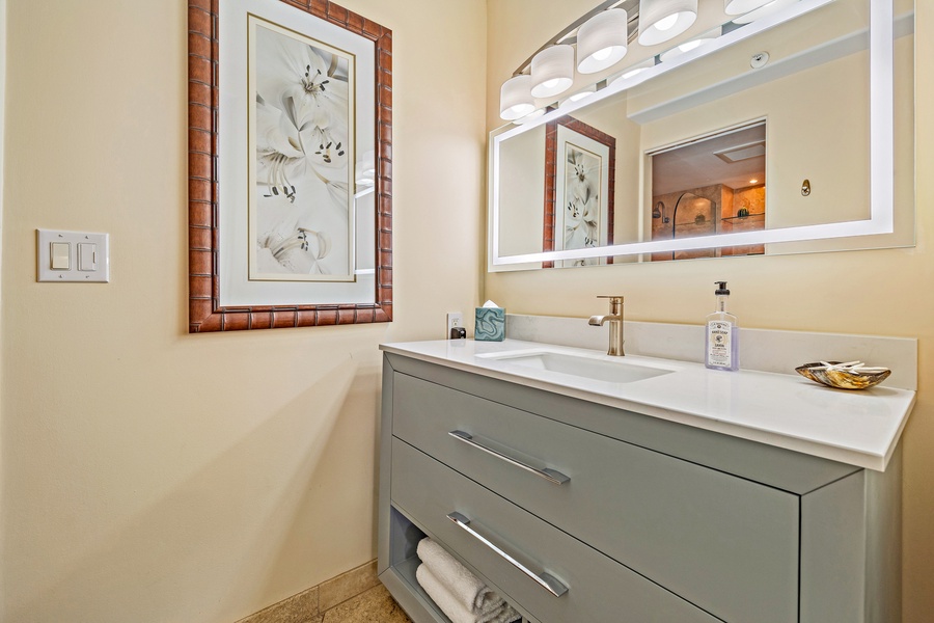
Input: How far is it from the light switch plate located at [88, 259] over to the surface at [682, 350] in meters? Return JSON.
Output: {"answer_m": 1.106}
Input: Work out how far the light switch plate located at [88, 259] is from the camera's viewpoint. Answer in meters. Return JSON.
Output: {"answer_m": 0.900}
Input: distance from camera to the surface at [43, 205] in meters? Return JSON.
Output: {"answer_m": 0.865}
Input: Estimate the extra distance from the camera to the surface at [375, 17] compared with the surface at [222, 503]. Answer in meters. Return JSON.
Output: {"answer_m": 0.183}
Input: how far away is the surface at [682, 350] from the camera in this shot
Answer in meters. Return JSON.
Output: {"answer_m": 1.009}
